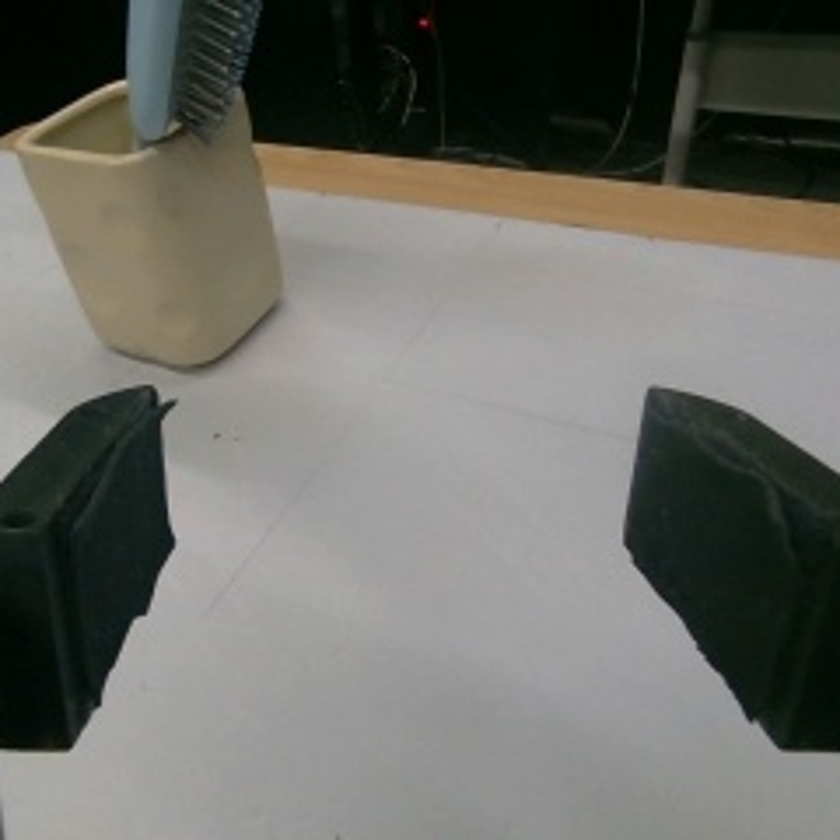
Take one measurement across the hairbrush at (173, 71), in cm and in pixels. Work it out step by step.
Actual size ~ 4.1 cm
Opposite edges: (127, 71), (243, 71)
Size in the image = 243 - 127 = 116 px
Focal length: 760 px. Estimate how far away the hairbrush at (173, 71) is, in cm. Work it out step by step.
Distance from the camera = focal length * actual size / size in the image = 760 * 4.1 / 116 = 26.9 cm
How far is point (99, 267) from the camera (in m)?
0.330
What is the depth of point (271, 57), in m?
1.654
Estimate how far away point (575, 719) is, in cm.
21.6
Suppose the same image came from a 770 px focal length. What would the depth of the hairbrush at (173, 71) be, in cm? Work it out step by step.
Distance from the camera = focal length * actual size / size in the image = 770 * 4.1 / 116 = 27.2 cm
